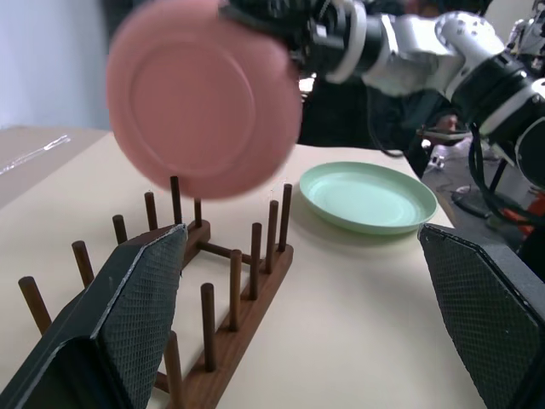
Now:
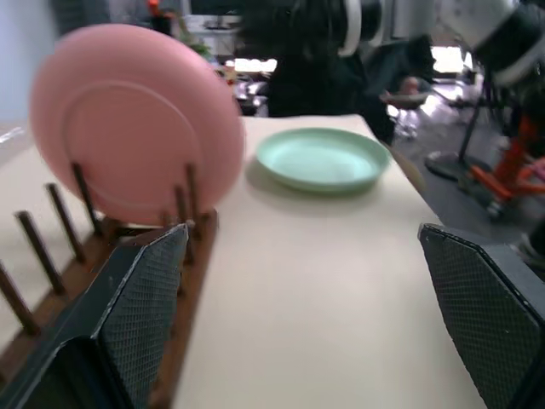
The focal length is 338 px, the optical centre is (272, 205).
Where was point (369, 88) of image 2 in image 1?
[406, 121]
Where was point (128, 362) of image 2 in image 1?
on the gripper
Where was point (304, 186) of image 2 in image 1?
[348, 225]
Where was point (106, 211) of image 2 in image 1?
hidden
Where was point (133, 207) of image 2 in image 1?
hidden
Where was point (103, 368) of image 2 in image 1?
on the gripper
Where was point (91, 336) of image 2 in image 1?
on the gripper
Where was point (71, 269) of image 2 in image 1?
hidden
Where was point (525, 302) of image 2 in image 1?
on the gripper
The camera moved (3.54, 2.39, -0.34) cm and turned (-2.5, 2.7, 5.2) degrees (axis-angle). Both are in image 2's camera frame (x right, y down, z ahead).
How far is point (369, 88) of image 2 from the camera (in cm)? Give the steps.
Same point in image 1: (406, 121)
Lens distortion: small
Corrected for the turn = (406, 121) rotated by (2.5, -2.7, -5.2) degrees = (381, 96)
Parallax in x = 381 - 369 = 12 px
Pixels from centre = 381 - 272 = 109 px
Depth = (focal length · move right - pixels from centre · move ahead) / parallax = (338 · 3.54 - 109 · (-0.34)) / 12 = (1196.52 - (-37.06)) / 12 = 1233.58 / 12 = 102.8 cm
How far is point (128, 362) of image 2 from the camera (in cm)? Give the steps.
Same point in image 1: it moves with the camera, so can't triangulate
Depth by eye ≈ 6.4 cm
